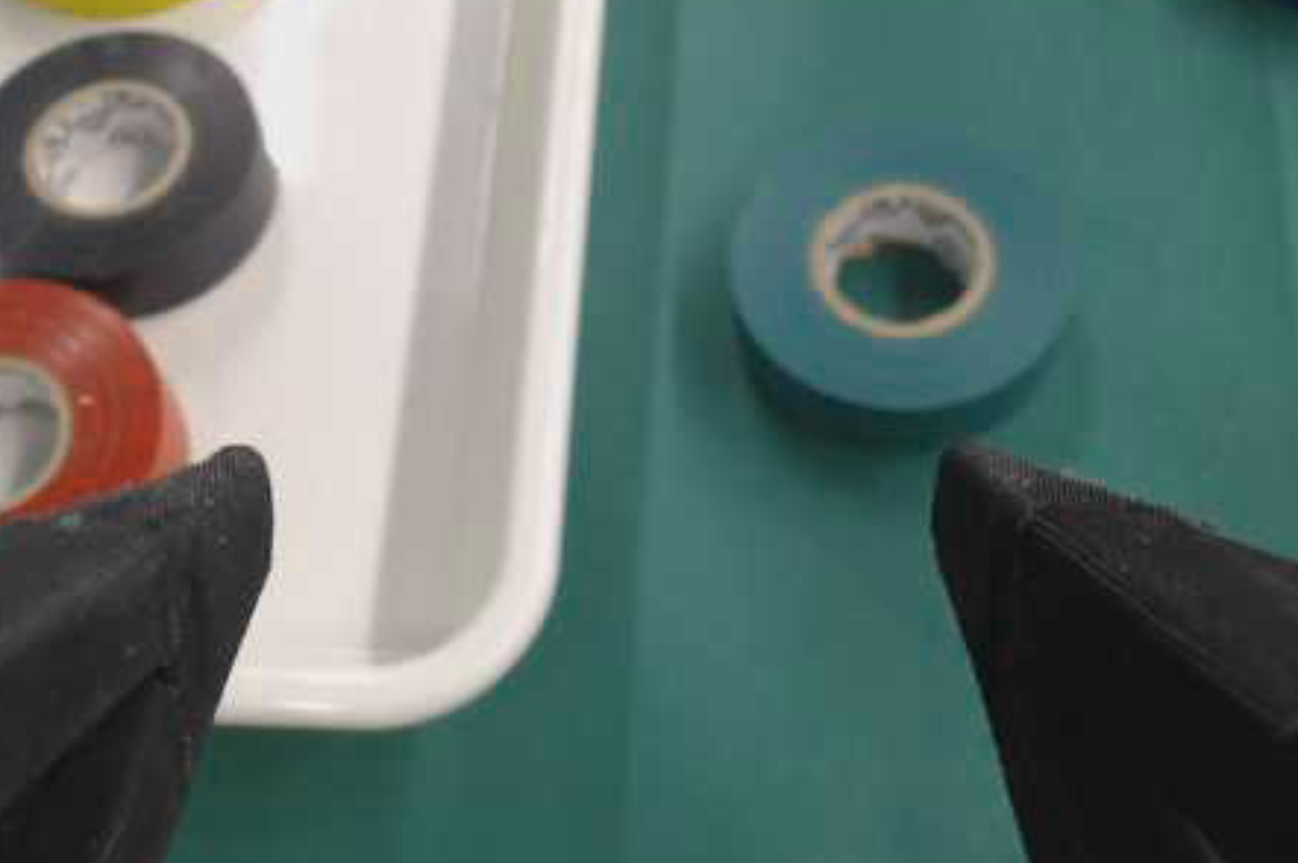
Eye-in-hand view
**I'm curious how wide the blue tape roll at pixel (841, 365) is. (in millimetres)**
70 mm

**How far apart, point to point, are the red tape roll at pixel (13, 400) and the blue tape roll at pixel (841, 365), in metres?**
0.175 m

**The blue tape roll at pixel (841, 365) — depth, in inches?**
14.9 in

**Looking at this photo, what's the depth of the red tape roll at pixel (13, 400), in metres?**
0.400 m

